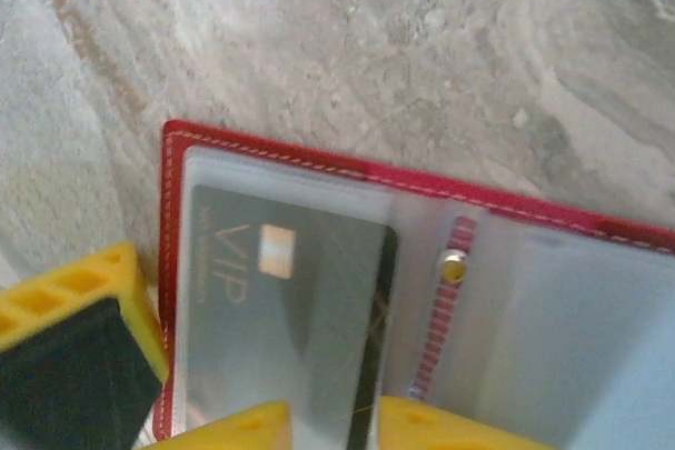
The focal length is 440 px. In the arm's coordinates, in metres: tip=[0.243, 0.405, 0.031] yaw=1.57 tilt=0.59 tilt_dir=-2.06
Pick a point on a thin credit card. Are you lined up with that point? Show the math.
Thin credit card: pixel (288, 288)
Spot straight below the gripper: (362, 392)
Error right in the image: about -0.020 m
Error up in the image: about 0.024 m
Image right, in the arm's axes = (cos(yaw), sin(yaw)) = (cos(1.57), sin(1.57)) = (0.001, 1.000)
Image up, in the arm's axes = (-sin(yaw), cos(yaw)) = (-1.000, 0.001)
Move = error right * image right + error up * image up = -0.020 * (0.001, 1.000) + 0.024 * (-1.000, 0.001) = (-0.024, -0.020) m
Target = tip + move = (0.243, 0.405) + (-0.024, -0.020) = (0.219, 0.385) m
Length of the move = sqrt((-0.024)^2 + (-0.020)^2) = 0.031 m
Lined up (within 0.02 m)? 0.031 >= 0.02, so no
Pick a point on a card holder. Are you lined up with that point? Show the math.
Card holder: pixel (549, 343)
Spot straight below the gripper: (362, 392)
Error right in the image: about 0.039 m
Error up in the image: about 0.019 m
Image right, in the arm's axes = (cos(yaw), sin(yaw)) = (cos(1.57), sin(1.57)) = (0.001, 1.000)
Image up, in the arm's axes = (-sin(yaw), cos(yaw)) = (-1.000, 0.001)
Move = error right * image right + error up * image up = 0.039 * (0.001, 1.000) + 0.019 * (-1.000, 0.001) = (-0.019, 0.039) m
Target = tip + move = (0.243, 0.405) + (-0.019, 0.039) = (0.224, 0.444) m
Length of the move = sqrt((-0.019)^2 + 0.039^2) = 0.043 m
Lined up (within 0.02 m)? 0.043 >= 0.02, so no
